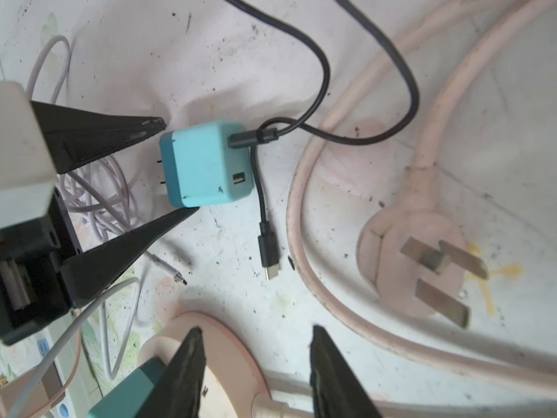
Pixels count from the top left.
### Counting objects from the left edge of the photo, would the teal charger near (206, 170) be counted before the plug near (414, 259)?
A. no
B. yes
B

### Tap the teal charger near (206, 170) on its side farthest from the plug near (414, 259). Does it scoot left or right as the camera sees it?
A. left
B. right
B

